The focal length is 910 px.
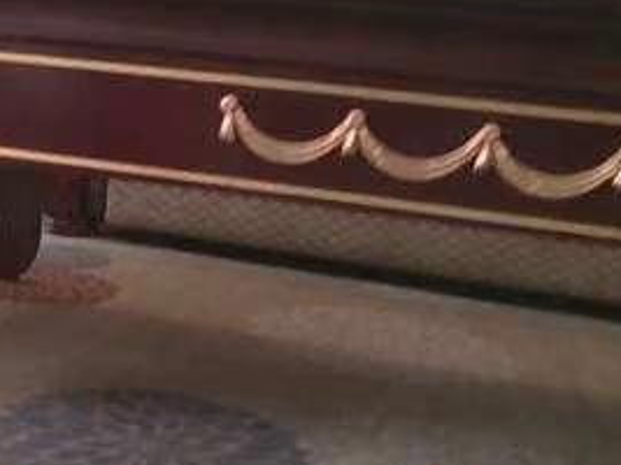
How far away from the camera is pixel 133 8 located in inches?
32.06

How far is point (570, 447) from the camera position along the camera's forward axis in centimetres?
120.9

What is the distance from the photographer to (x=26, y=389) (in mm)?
1094

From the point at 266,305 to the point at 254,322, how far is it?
13.2 cm

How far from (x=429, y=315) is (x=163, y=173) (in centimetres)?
108.8

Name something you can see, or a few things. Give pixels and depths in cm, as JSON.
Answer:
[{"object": "dark table", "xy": [333, 45], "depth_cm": 80.4}]

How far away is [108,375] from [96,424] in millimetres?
178

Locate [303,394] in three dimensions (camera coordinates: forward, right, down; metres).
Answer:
(1.255, -0.012, 0.221)

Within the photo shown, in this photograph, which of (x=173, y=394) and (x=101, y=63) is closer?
(x=101, y=63)

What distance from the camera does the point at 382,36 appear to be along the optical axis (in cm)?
79.6

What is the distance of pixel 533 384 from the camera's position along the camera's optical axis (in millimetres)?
1464

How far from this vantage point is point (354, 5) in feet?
2.571

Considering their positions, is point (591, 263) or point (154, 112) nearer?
point (154, 112)

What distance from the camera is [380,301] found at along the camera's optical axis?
1.904 meters

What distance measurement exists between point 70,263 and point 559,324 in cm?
98.7

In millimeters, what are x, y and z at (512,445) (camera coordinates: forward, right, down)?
(1184, 246, 266)

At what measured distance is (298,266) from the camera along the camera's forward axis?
211.4cm

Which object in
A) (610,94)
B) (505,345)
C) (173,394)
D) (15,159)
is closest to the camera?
(610,94)
